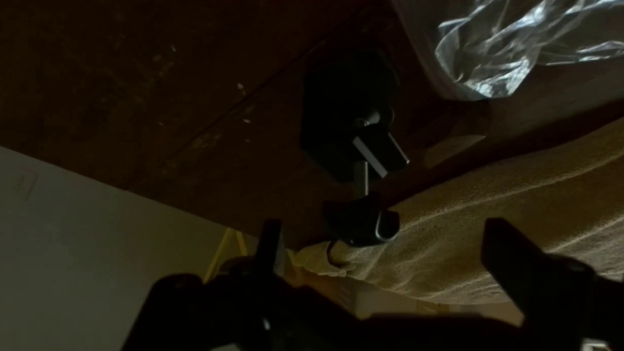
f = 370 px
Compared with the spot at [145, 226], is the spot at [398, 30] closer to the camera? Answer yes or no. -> Yes.
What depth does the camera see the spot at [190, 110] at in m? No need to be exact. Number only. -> 0.30
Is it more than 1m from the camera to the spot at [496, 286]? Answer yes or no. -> No.
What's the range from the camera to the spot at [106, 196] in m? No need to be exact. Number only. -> 1.40
